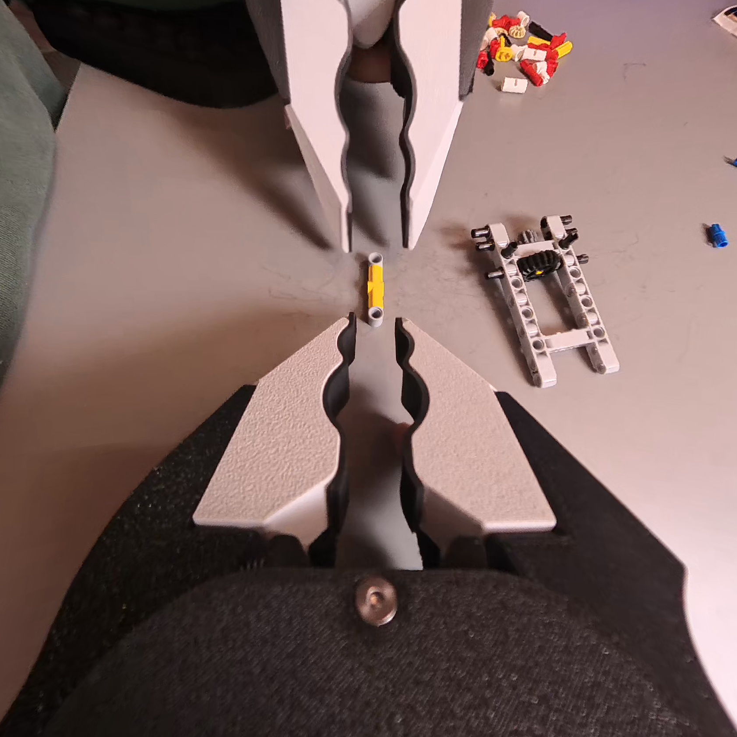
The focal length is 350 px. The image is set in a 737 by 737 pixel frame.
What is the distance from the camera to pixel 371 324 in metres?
0.175

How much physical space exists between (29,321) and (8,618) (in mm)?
121

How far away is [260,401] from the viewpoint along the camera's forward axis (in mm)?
92

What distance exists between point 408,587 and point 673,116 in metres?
0.350

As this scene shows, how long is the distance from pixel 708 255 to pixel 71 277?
13.62 inches

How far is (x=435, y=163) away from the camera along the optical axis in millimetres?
152

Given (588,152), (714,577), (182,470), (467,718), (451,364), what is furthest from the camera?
(588,152)

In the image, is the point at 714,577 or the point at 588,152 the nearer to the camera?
the point at 714,577

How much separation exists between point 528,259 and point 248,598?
177 millimetres

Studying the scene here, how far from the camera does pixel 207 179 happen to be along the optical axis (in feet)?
0.668

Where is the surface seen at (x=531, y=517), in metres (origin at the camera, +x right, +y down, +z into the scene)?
(0.030, 0.027, 0.065)

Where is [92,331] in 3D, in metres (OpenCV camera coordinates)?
(-0.130, -0.019, 0.170)

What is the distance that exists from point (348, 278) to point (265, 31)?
101mm

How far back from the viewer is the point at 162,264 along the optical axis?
0.184 metres

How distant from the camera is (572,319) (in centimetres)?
17.9

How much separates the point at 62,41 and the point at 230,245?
0.669 feet

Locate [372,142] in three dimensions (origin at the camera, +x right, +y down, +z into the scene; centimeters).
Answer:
(0.3, -14.5, 21.8)

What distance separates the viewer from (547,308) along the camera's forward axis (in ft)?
0.593

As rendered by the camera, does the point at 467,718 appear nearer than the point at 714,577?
Yes

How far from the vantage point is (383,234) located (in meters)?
0.194

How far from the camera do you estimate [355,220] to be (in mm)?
197

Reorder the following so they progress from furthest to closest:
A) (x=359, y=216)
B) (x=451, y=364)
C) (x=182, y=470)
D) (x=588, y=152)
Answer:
(x=588, y=152) > (x=359, y=216) > (x=451, y=364) > (x=182, y=470)

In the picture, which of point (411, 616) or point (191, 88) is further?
point (191, 88)
